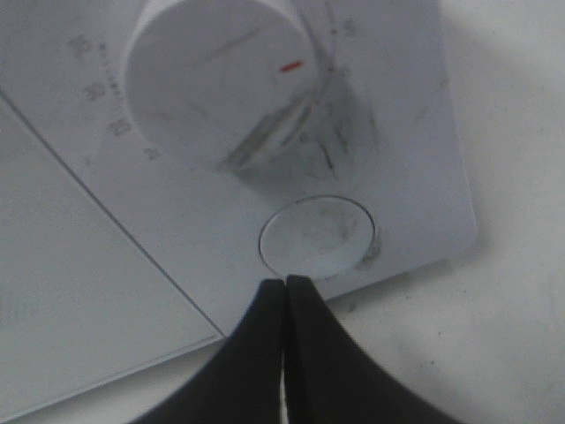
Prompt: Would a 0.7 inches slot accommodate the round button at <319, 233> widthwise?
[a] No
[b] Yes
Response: a

